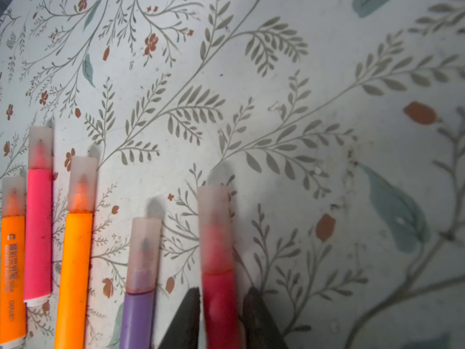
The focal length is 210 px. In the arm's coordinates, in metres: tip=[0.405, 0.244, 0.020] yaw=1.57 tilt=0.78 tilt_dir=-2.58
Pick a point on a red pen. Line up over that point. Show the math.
Red pen: at (221, 316)
Where the gripper would land: (220, 300)
Offset right in the picture ~ 0.002 m
Offset up in the picture ~ -0.005 m
Picture right, in the arm's axes = (cos(yaw), sin(yaw)) = (cos(1.57), sin(1.57)) = (0.001, 1.000)
Picture up, in the arm's axes = (-sin(yaw), cos(yaw)) = (-1.000, 0.001)
Move = offset right * picture right + offset up * picture up = 0.002 * (0.001, 1.000) + (-0.005) * (-1.000, 0.001) = (0.005, 0.002) m
Goal = tip + move = (0.405, 0.244) + (0.005, 0.002) = (0.410, 0.246) m
Distance to move = sqrt(0.005**2 + 0.002**2) = 0.005 m
Lined up before the move (within 0.02 m)? 0.005 < 0.02, so yes
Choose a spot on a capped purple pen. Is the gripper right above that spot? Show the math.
Capped purple pen: at (136, 322)
Where the gripper would land: (220, 300)
Offset right in the picture ~ -0.049 m
Offset up in the picture ~ -0.017 m
Picture right, in the arm's axes = (cos(yaw), sin(yaw)) = (cos(1.57), sin(1.57)) = (0.001, 1.000)
Picture up, in the arm's axes = (-sin(yaw), cos(yaw)) = (-1.000, 0.001)
Move = offset right * picture right + offset up * picture up = -0.049 * (0.001, 1.000) + (-0.017) * (-1.000, 0.001) = (0.017, -0.049) m
Goal = tip + move = (0.405, 0.244) + (0.017, -0.049) = (0.422, 0.195) m
Distance to move = sqrt(0.017**2 + (-0.049)**2) = 0.052 m
Lined up (within 0.02 m)? 0.052 >= 0.02, so no
